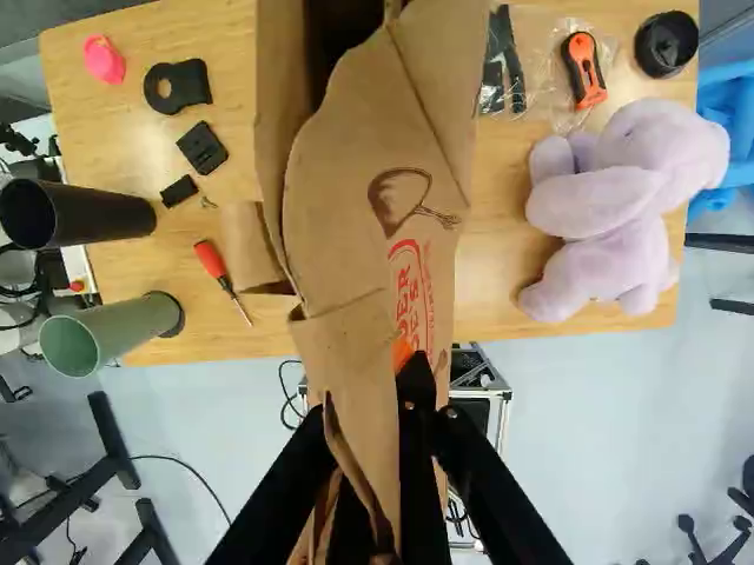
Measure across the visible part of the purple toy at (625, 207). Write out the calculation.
Physical size ≈ 24.6 cm
Edges: (618, 300), (633, 102)
Apparent size = √((633 − 618)² + (300 − 102)²) = 199 px
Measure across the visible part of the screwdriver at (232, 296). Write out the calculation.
Physical size ≈ 17.0 cm
Edges: (200, 242), (251, 327)
Apparent size = √((251 − 200)² + (327 − 242)²) = 99 px
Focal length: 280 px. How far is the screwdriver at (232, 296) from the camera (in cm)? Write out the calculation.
Distance = focal length × physical size ÷ apparent size = 280 × 17.0 ÷ 99 = 48.1 cm
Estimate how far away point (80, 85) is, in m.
0.44
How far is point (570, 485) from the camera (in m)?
1.39
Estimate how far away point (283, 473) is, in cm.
9.9
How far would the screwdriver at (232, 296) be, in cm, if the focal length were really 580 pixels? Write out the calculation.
Distance = focal length × physical size ÷ apparent size = 580 × 17.0 ÷ 99 = 99.6 cm
